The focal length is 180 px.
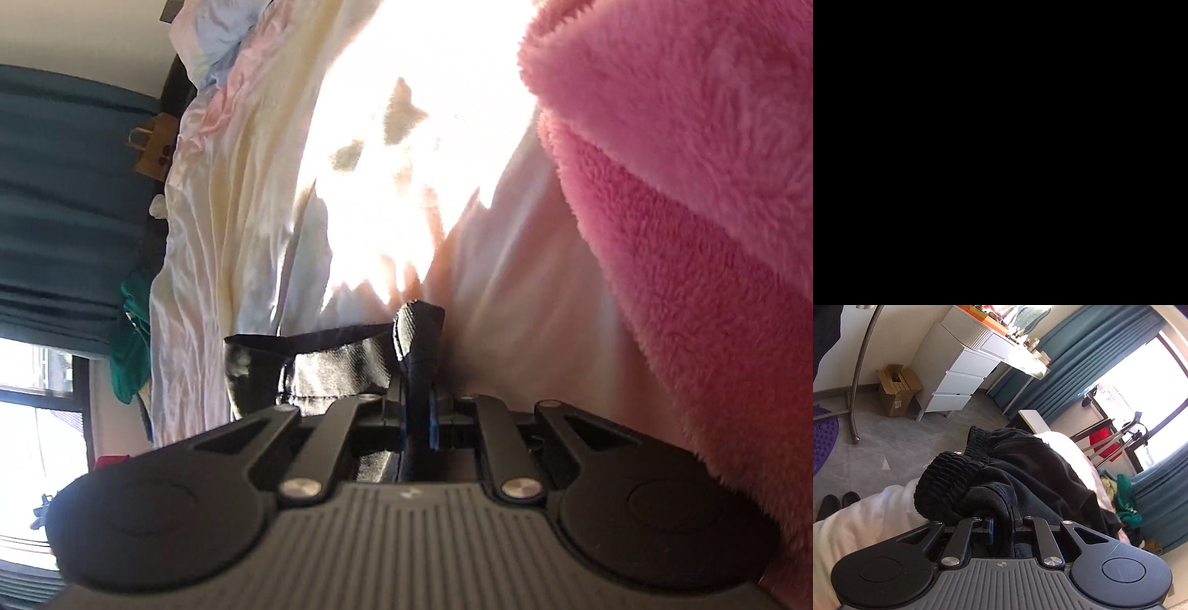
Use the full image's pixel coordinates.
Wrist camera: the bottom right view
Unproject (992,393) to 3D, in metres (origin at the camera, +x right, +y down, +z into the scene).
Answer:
(-0.121, -0.949, 2.082)

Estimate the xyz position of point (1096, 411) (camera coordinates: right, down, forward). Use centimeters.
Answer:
(105.6, -62.6, 168.1)

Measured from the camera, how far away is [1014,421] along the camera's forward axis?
136.6 centimetres

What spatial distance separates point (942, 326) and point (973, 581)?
1305mm

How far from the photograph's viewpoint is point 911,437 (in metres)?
1.07

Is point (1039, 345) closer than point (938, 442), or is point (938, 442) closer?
point (938, 442)

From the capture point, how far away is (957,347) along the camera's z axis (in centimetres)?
81.6

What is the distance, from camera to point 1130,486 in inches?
58.31

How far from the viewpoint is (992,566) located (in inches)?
2.26

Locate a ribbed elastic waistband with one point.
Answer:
(948, 481)

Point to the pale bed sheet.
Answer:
(871,516)

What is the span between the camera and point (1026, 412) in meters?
1.38

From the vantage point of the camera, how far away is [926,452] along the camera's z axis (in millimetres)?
1093

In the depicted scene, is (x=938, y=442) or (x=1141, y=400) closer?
(x=938, y=442)

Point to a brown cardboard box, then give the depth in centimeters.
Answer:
(897, 393), 89.2 centimeters

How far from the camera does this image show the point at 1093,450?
1.44 metres

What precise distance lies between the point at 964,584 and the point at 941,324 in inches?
52.34

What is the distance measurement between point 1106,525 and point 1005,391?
1.94m

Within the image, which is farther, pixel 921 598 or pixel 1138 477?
pixel 1138 477

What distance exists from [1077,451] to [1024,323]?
131.6 centimetres
